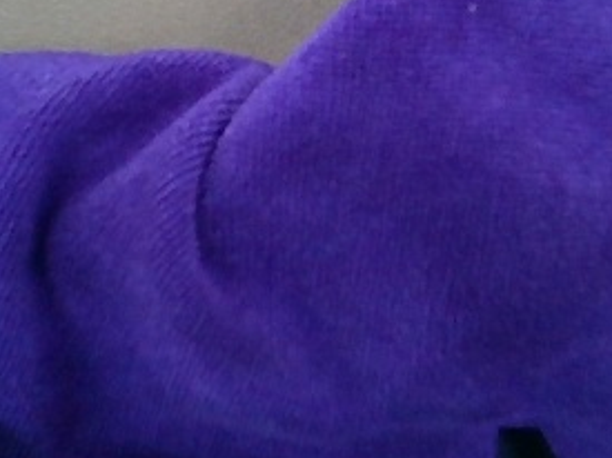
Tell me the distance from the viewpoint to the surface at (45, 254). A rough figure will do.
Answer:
14 centimetres.
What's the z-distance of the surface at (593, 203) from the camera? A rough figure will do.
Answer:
13 centimetres.
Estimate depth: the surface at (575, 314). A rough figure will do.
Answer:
14 centimetres.
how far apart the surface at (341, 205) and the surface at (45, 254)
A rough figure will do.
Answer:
5 centimetres.
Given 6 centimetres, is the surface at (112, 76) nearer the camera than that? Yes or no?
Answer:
No.
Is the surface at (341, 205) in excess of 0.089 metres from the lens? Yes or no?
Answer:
Yes.
